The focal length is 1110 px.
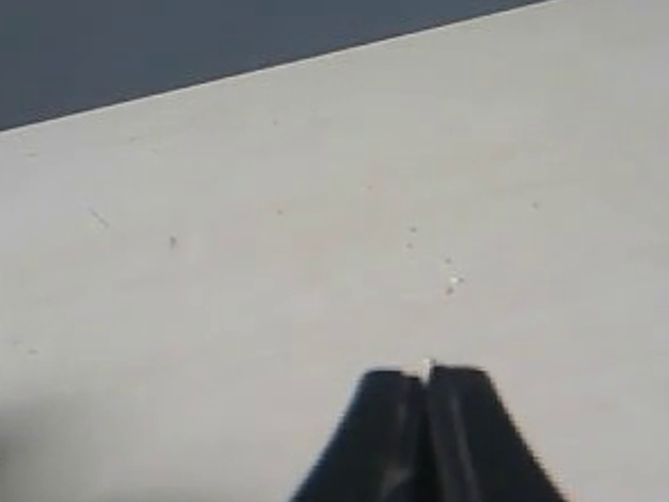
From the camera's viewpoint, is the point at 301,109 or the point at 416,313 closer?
the point at 416,313

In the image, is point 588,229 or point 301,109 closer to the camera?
point 588,229

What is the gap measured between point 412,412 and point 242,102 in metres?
0.577

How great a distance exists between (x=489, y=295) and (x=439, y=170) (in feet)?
0.362

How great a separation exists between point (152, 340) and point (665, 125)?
0.266 meters

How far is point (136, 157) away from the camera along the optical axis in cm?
64.1

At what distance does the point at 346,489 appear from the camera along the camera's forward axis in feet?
0.301

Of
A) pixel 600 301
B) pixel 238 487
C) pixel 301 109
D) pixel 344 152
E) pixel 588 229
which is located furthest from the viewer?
pixel 301 109

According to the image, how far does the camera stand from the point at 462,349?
17.25 inches

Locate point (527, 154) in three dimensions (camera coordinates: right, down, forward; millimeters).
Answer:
(96, -48, 547)

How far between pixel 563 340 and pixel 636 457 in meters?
0.067

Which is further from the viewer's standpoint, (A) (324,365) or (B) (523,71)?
(B) (523,71)

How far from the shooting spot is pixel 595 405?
1.299ft

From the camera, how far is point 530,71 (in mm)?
624

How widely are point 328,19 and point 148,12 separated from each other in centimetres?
14.7

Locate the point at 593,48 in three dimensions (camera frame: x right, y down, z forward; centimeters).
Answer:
(15.0, -11.7, 63.2)

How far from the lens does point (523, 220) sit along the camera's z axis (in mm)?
500

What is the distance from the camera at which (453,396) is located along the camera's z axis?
0.109 meters

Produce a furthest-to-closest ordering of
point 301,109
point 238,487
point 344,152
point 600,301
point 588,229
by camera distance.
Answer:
point 301,109, point 344,152, point 588,229, point 600,301, point 238,487

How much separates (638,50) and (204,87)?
26.8 centimetres

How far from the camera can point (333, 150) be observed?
59.7 cm

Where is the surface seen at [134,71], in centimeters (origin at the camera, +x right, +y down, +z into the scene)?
(-16.2, -14.6, 91.4)

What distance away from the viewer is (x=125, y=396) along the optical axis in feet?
1.524
